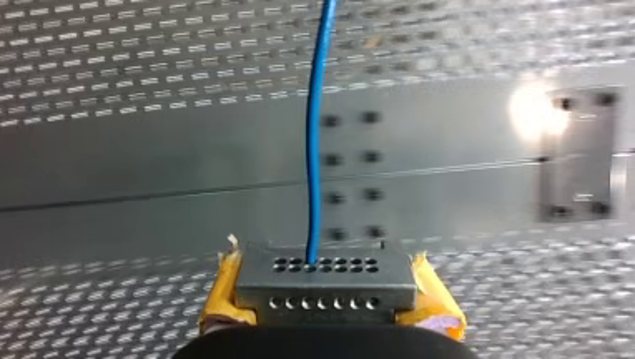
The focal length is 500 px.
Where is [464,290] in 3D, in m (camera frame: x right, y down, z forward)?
(0.119, 0.089, 0.400)

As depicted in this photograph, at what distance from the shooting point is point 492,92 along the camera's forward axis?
1.232 ft

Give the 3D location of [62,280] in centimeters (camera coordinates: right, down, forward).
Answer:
(-21.6, 8.5, 42.2)

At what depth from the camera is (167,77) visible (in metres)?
0.391

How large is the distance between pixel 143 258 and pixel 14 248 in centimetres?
11.1

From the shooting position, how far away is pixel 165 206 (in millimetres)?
407

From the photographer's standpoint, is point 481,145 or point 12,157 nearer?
point 481,145

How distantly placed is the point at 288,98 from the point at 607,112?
0.769 feet

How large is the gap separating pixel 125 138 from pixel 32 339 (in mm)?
199

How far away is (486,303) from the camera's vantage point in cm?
40.1

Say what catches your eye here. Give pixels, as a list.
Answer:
- connector (324, 283)
- blue cable (316, 113)

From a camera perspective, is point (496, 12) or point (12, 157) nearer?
point (496, 12)

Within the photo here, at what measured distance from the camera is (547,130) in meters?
0.376

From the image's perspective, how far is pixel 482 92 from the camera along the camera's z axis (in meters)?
0.376

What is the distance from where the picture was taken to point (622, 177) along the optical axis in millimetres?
378

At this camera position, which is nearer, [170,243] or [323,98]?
[323,98]

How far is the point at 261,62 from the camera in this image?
0.384m

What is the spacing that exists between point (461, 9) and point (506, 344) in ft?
0.871
